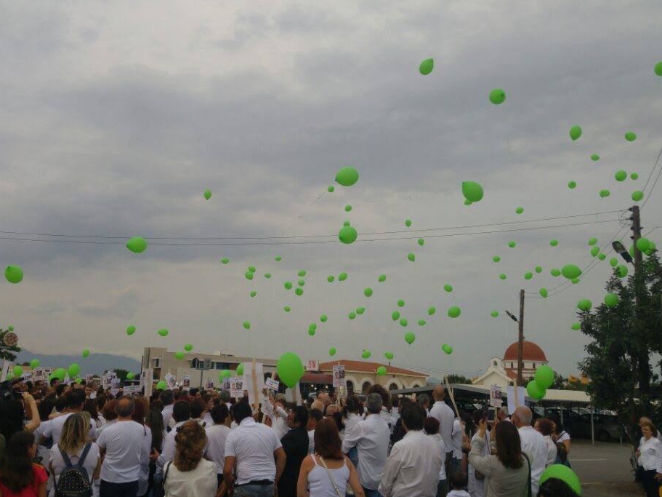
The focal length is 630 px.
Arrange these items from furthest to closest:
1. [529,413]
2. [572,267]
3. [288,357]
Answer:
[572,267]
[288,357]
[529,413]

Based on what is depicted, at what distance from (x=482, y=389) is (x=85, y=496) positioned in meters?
30.1

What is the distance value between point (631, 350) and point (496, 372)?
6859 cm

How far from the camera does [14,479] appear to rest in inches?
175

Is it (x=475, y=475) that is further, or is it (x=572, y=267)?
(x=572, y=267)

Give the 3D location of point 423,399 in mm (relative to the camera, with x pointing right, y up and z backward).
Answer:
(1547, -2542, -10650)

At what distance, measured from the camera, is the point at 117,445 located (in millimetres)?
6268

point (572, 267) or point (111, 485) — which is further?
point (572, 267)

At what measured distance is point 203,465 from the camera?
17.0ft

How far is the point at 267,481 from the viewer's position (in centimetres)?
609

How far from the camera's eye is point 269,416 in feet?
30.0

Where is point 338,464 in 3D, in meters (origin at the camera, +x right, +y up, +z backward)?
(0.06, -1.87, -5.49)

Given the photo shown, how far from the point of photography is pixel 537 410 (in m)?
34.5

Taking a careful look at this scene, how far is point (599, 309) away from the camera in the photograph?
15.3 meters

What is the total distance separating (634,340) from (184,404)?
36.0 ft

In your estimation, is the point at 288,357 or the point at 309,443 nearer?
the point at 309,443

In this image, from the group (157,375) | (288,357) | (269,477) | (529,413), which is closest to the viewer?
(269,477)

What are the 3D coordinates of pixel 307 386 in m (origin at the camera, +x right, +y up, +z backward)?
(-1.61, -9.40, -43.16)

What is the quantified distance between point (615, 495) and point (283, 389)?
561 inches

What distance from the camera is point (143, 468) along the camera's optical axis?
6.84m

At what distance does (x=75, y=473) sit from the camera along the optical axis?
5.47 m

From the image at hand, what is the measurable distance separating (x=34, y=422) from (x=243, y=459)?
1.96m

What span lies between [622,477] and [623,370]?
4437mm
